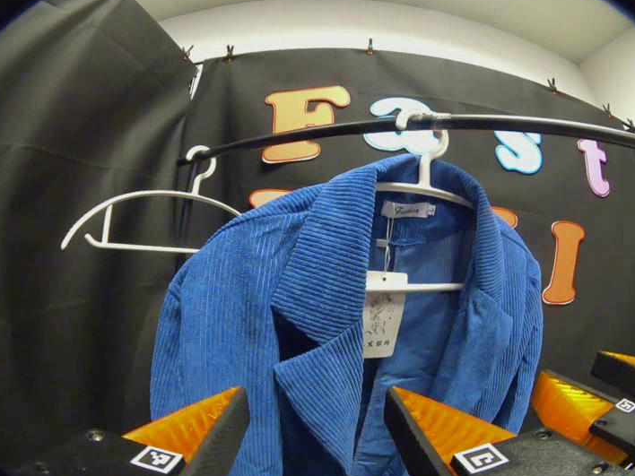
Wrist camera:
Q: i need the depth for the surface at (x=461, y=262)
A: ~0.258 meters
Q: Tell me the distance from the viewpoint to the surface at (x=308, y=314).
A: ~0.185 meters
Q: between the surface at (x=121, y=302) and the surface at (x=181, y=433) which is further from camera
A: the surface at (x=121, y=302)
Q: Tell me how far into the scene the surface at (x=235, y=132) sits, measured from the camera.
A: ~0.878 meters
Q: Need depth of the surface at (x=137, y=125) from the camera.
A: ~0.697 meters
Q: Less than 0.3 meters from the camera: is that where the surface at (x=124, y=300) is? True or false?
A: false
